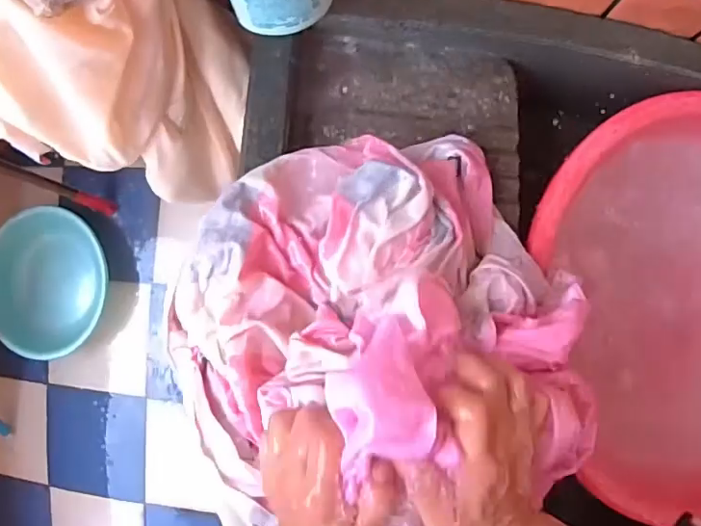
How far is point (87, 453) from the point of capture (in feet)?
3.85

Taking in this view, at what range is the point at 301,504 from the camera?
344 mm

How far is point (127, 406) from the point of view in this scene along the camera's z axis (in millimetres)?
1162

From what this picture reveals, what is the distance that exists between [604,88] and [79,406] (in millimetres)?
1191

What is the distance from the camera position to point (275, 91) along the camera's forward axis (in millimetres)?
475

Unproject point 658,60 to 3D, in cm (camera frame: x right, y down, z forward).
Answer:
(29.5, -19.8, 49.0)

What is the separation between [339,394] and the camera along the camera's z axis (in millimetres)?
339

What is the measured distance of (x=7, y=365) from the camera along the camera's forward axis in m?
1.24

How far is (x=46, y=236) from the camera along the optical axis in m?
1.13

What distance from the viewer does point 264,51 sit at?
0.48 metres

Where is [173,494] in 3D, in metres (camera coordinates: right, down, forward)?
(-0.388, 0.502, 1.178)

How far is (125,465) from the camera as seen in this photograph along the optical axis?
1.20m

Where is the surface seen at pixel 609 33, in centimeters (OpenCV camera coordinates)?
(24.2, -21.8, 48.8)
